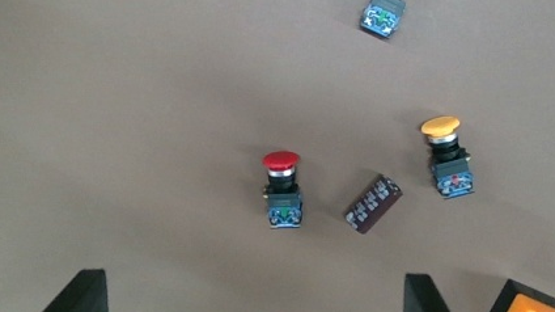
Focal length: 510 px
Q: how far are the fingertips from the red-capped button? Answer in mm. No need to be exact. 374mm
